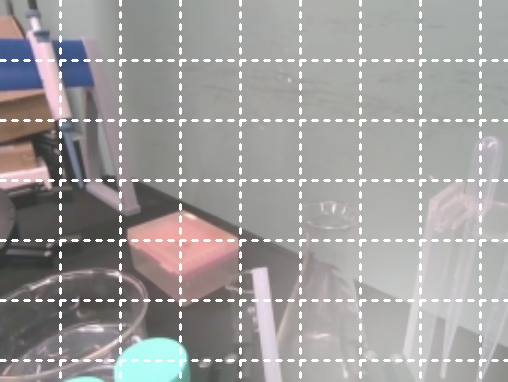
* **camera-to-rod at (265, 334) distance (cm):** 15
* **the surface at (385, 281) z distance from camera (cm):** 74
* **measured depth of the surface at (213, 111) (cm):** 99
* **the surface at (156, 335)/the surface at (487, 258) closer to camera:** surface at (156, 335)
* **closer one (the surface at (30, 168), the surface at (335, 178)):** surface at (335, 178)
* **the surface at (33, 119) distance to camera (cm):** 162
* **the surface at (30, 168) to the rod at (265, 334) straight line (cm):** 172
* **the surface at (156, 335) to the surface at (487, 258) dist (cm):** 50
